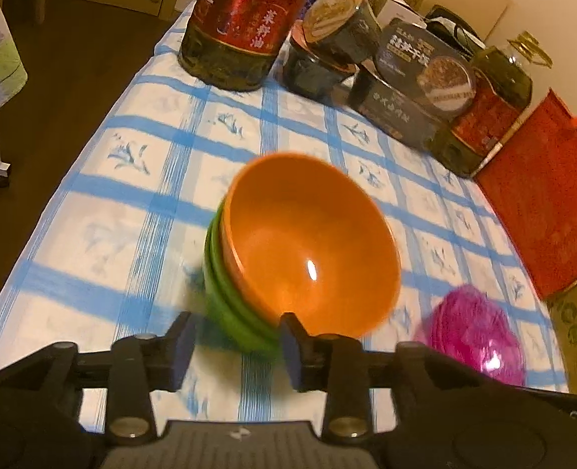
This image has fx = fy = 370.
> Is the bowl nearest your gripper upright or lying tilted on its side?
It is tilted on its side, with its open mouth facing towards the camera.
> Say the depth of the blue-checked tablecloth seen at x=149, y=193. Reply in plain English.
It's about 0.358 m away.
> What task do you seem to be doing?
Picking up or placing a bowl
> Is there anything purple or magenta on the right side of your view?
Yes, a magenta object
